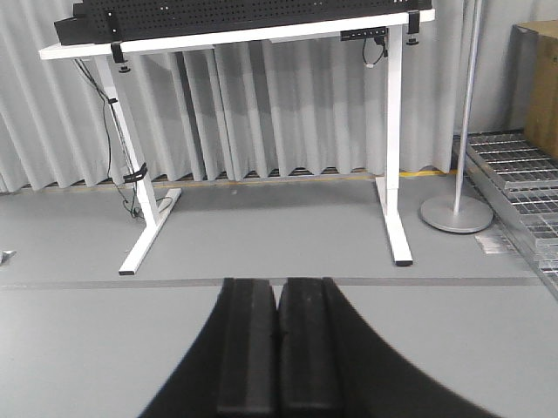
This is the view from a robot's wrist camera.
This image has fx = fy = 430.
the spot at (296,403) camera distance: 0.08m
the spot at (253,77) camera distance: 2.02m
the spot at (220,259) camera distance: 1.71m
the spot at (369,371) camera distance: 0.08m
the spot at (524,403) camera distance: 1.04m
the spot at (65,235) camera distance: 1.99m
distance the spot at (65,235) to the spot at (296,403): 2.15m
